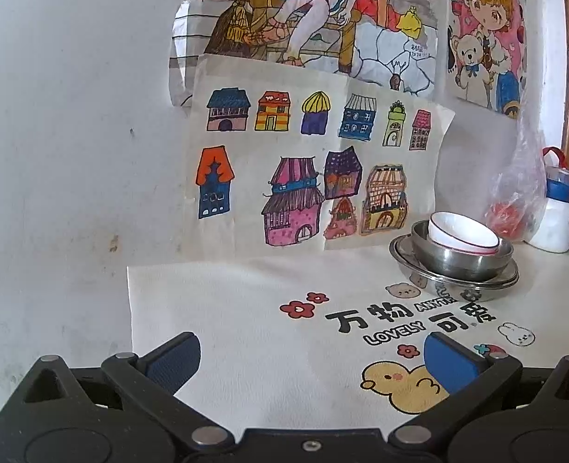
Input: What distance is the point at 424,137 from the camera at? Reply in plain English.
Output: Close to 48.0cm.
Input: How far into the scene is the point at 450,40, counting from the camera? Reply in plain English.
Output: Somewhere near 44.5cm.
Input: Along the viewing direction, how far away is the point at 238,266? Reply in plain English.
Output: I'd say 39.5cm.
